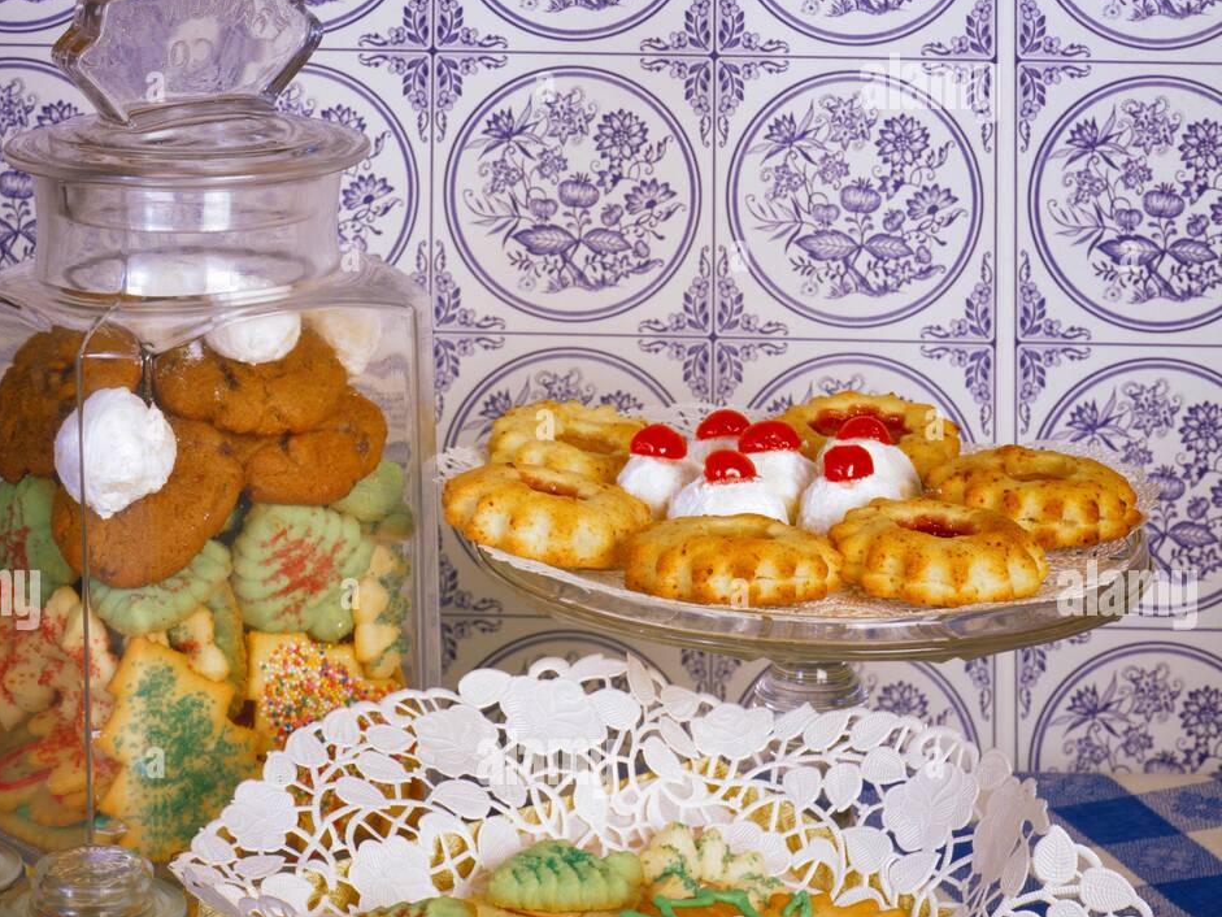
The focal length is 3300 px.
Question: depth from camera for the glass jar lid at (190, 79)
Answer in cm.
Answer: about 125.4 centimeters

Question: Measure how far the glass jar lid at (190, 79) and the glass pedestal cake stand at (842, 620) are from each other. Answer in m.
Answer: about 0.324 meters

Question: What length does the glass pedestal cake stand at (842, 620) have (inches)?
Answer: about 9.5 inches

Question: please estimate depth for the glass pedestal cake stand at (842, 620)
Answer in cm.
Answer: about 119.9 centimeters

